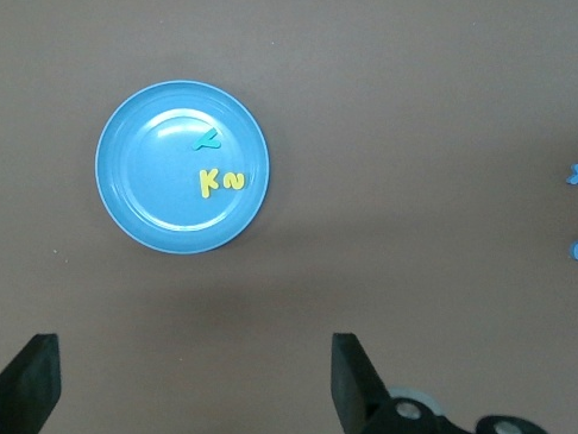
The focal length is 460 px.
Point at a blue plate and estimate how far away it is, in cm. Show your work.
Location: (182, 168)
Edges: (95, 167), (269, 167)
Size in pixels = 269 - 95 = 174 px
Physical size: about 19.8 cm
Depth = focal length * physical size / size in pixels = 460 * 19.8 / 174 = 52.3 cm
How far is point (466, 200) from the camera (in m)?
0.537
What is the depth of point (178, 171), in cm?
54.0
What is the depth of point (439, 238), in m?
0.541
